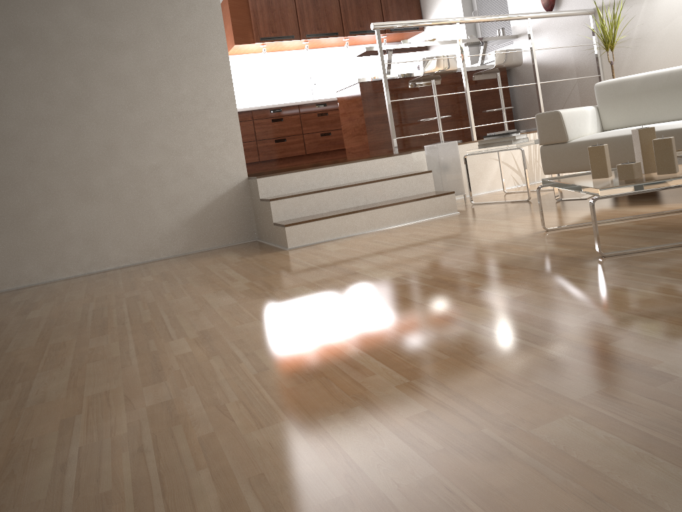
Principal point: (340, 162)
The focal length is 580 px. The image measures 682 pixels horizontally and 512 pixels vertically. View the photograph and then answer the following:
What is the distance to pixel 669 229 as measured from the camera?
2411mm

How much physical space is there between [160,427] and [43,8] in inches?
129

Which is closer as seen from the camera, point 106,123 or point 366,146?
point 106,123

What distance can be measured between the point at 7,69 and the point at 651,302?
12.1 feet

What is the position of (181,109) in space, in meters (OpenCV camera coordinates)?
(-1.10, -0.36, 4.01)

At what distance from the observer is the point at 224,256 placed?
361 centimetres

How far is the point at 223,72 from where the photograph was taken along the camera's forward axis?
4.12 meters

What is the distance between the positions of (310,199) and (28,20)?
211 centimetres

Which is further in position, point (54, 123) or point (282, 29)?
point (282, 29)

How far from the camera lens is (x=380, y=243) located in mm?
3181

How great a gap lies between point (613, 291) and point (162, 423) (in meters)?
1.27

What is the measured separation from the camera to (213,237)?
4048 millimetres

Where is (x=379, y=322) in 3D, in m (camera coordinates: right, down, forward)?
(0.12, 0.48, 1.75)

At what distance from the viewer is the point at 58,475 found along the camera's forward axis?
1.10m

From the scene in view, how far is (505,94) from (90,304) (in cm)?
513

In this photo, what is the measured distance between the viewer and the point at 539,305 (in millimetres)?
1675

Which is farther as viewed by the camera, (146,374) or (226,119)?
(226,119)

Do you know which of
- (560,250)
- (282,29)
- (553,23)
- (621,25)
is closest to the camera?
(560,250)

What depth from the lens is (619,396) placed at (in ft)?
3.52

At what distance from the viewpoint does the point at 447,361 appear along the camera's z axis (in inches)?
53.9

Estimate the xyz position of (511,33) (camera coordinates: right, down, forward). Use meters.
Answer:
(1.98, -1.50, 6.76)

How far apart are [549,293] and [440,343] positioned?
1.58 feet

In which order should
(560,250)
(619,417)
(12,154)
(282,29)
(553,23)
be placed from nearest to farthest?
1. (619,417)
2. (560,250)
3. (12,154)
4. (553,23)
5. (282,29)
